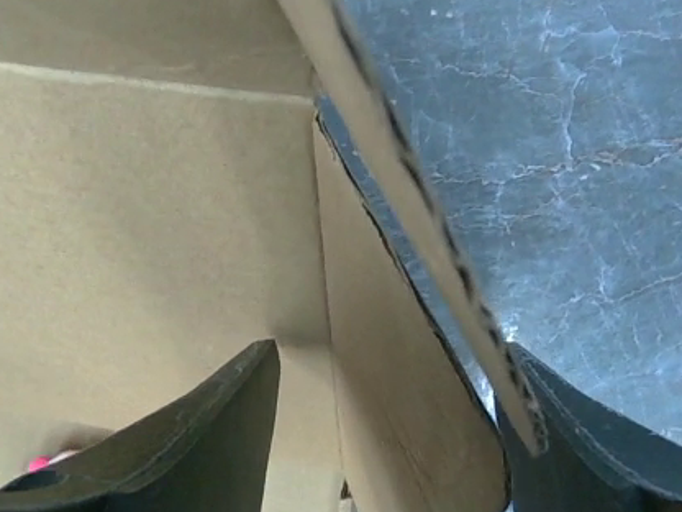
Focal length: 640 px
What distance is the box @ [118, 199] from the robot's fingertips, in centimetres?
6.9
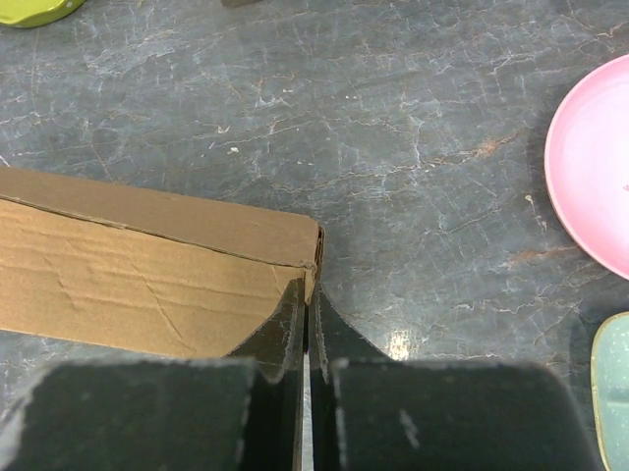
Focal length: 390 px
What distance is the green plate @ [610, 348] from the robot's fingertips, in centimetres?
27.2
